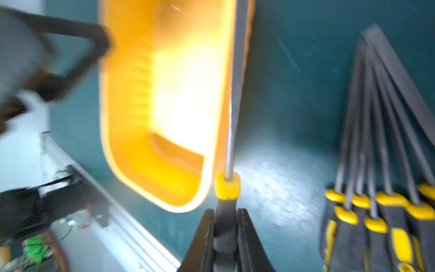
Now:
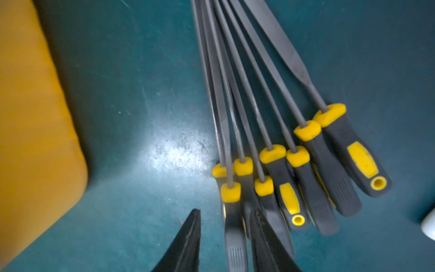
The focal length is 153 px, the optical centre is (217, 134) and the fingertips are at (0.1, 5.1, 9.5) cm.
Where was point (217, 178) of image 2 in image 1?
[330, 199]
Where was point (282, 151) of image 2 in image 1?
[402, 200]
